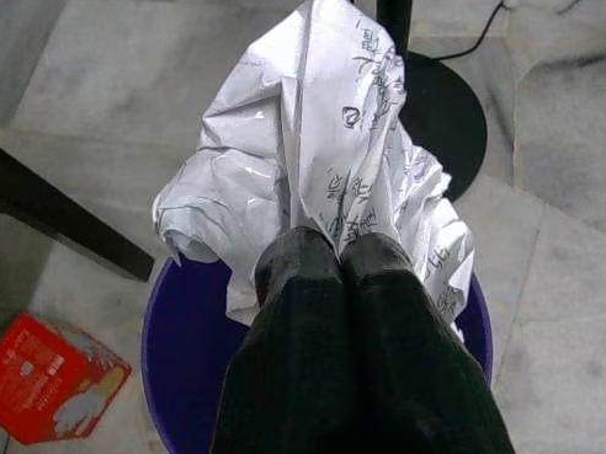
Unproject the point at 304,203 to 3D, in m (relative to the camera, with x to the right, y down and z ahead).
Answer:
(0.000, -0.005, 0.114)

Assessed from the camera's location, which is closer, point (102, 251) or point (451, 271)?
point (451, 271)

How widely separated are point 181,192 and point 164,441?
0.29 meters

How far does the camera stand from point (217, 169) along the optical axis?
4.72 inches

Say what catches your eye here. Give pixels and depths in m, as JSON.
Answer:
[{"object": "crumpled white plastic wrapper", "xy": [314, 174], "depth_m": 0.118}]

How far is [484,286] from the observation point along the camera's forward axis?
2.189ft

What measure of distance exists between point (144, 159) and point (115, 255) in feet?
0.74

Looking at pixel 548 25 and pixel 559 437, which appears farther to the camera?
pixel 548 25

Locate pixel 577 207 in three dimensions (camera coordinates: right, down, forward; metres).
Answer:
(0.373, -0.027, 0.686)

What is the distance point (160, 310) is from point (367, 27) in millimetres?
315

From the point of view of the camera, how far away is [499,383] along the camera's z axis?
0.62m

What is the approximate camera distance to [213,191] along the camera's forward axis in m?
0.12

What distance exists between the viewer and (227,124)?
0.13 m

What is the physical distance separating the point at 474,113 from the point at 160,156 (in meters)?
0.48

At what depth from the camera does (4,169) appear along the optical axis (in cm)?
41.9

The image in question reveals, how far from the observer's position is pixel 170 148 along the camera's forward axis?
788 millimetres

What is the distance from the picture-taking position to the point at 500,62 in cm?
76.5
